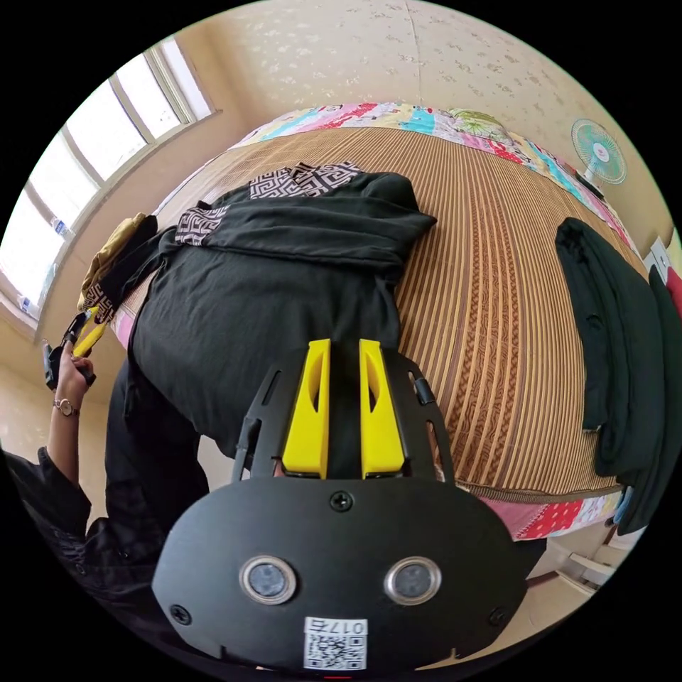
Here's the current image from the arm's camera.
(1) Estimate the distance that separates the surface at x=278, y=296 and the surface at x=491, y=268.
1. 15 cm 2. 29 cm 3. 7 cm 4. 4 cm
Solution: 2
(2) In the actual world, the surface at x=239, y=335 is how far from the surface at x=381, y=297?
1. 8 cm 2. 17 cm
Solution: 2
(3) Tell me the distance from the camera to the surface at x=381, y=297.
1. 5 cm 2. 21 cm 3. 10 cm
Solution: 2
